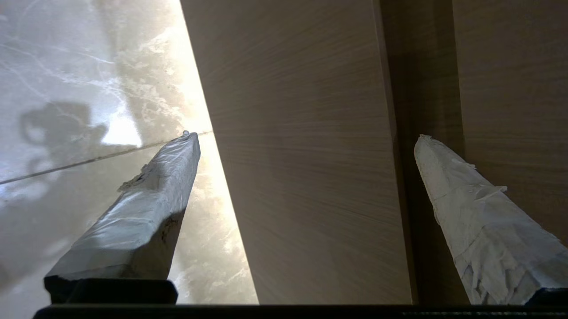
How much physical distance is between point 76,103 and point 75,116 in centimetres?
2.3

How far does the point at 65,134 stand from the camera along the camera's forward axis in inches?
18.89

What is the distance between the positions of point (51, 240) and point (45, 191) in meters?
0.08

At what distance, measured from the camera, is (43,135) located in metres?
0.46

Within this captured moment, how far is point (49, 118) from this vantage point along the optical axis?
1.535 ft

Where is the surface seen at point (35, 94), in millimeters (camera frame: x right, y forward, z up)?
(-397, 457, 106)

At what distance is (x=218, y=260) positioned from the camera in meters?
0.61

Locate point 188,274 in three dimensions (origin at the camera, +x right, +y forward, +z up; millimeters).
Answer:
(-196, 582, -227)

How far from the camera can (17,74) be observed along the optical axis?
1.462 feet

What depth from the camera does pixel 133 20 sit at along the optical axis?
53.6cm

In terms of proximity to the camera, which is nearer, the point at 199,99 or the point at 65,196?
the point at 65,196

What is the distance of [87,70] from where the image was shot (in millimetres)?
496

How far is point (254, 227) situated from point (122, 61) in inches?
16.56

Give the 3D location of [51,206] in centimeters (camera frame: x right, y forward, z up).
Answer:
(-38.4, 47.2, -7.4)

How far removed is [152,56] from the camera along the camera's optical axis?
555 millimetres

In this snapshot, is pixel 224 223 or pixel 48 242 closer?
pixel 48 242

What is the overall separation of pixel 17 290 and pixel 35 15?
43.8 centimetres

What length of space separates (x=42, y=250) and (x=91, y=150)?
17.6 centimetres

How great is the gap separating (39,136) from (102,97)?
0.11 m

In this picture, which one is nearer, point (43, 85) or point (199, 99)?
point (43, 85)

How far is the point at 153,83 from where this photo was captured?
55.6cm
